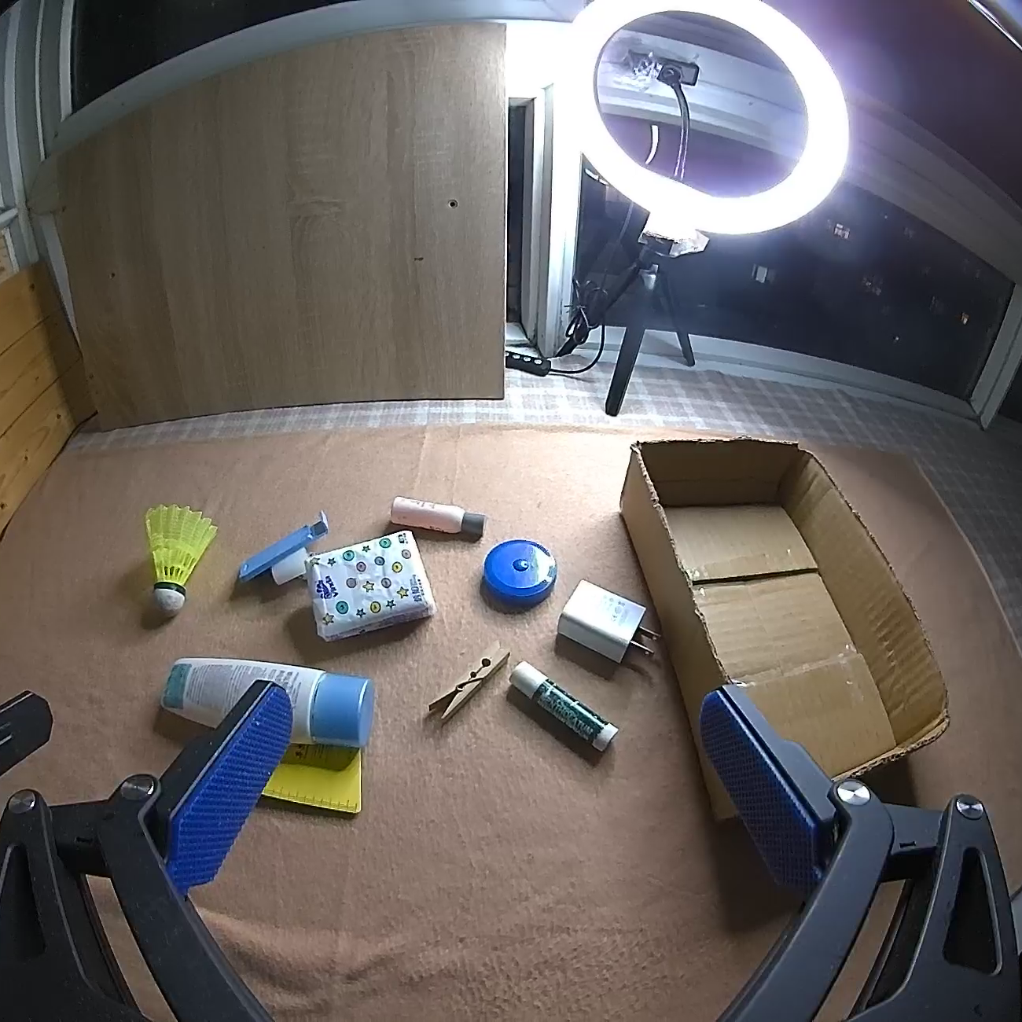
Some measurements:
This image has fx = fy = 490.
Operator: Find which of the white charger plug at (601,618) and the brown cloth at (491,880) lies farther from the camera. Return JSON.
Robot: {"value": "white charger plug"}
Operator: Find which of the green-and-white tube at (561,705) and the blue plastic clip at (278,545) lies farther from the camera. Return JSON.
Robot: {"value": "blue plastic clip"}
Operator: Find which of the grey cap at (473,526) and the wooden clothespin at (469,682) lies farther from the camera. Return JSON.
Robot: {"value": "grey cap"}
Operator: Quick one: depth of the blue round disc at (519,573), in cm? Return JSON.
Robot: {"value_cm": 32.2}
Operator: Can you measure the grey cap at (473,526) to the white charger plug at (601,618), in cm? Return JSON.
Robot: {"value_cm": 11.9}
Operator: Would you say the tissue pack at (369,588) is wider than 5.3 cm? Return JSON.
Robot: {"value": true}
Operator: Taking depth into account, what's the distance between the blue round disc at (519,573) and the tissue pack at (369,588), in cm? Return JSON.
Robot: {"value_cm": 9.8}
